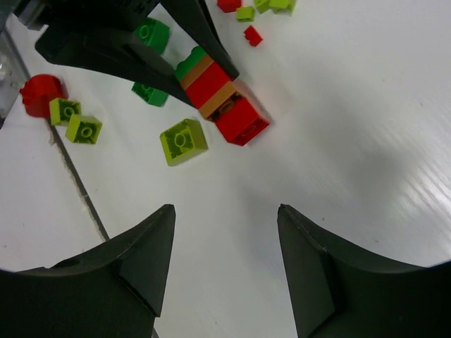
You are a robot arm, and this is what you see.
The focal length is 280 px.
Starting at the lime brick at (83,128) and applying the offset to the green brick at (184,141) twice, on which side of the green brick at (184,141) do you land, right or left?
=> Right.
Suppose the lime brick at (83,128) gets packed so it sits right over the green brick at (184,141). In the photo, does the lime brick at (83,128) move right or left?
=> Right.
